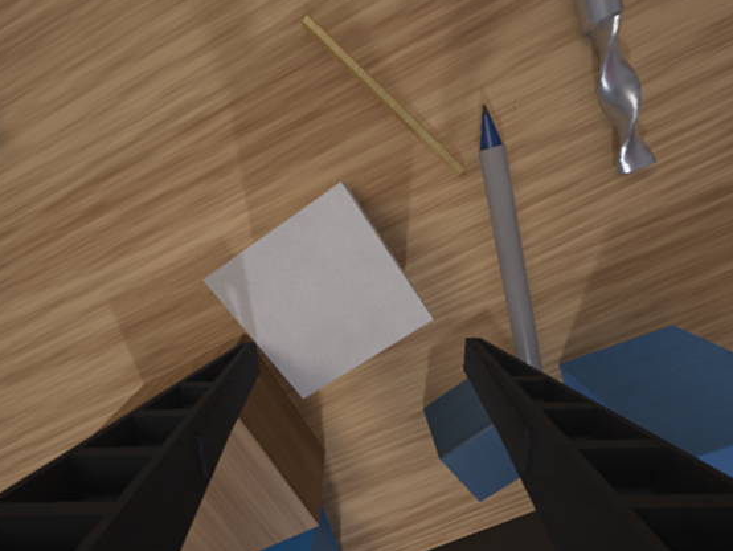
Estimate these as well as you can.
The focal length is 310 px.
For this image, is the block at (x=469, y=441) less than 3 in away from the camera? No.
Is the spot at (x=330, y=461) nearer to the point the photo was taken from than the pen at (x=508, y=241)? No.
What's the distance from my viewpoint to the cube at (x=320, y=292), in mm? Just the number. 88
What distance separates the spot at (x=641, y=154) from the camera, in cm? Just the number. 12.0
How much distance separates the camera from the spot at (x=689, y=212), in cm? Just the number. 13.7
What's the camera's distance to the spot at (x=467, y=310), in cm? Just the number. 14.5
